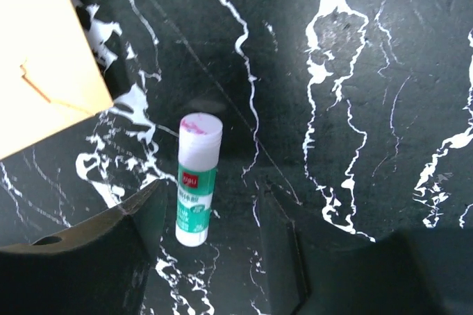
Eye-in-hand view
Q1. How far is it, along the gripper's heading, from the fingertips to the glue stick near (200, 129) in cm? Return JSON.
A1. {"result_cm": 1.3}

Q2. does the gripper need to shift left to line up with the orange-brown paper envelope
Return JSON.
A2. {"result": true}

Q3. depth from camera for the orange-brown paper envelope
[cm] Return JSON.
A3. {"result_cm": 14.3}

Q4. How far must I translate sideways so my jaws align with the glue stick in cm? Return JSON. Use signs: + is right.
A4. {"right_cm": -0.4}

